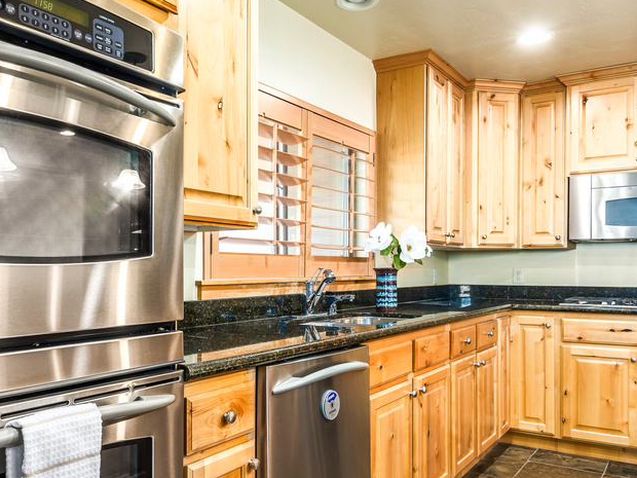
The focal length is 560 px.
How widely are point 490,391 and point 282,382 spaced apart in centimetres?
220

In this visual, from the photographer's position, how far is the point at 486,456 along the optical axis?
11.4 ft

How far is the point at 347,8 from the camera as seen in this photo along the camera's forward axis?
2.87 meters

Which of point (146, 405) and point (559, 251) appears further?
point (559, 251)

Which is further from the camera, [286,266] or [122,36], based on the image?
[286,266]

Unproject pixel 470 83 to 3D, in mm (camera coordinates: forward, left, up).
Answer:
(4123, -1067, 1094)

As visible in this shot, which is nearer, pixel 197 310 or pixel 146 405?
pixel 146 405

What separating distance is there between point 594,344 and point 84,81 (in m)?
3.45

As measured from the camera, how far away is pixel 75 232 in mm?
1037

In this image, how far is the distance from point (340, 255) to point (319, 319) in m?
0.56

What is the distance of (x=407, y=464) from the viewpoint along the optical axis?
2.34 metres

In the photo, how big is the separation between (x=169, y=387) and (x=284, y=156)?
1.67 m

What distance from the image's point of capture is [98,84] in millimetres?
1049

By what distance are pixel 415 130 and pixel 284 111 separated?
1084mm

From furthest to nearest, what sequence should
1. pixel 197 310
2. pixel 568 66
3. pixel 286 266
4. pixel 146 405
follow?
pixel 568 66 > pixel 286 266 > pixel 197 310 > pixel 146 405

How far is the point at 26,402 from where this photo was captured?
937mm

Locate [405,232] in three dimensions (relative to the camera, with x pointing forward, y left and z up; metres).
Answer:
(3.08, -0.47, 0.03)

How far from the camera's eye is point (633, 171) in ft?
12.5

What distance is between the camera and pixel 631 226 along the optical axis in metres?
3.80

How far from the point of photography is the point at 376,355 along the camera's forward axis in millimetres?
2101

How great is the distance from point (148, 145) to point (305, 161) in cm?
169

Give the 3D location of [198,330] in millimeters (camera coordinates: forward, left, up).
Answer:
(2099, 461, -352)

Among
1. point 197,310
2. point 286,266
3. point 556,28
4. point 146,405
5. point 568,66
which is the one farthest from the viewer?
point 568,66
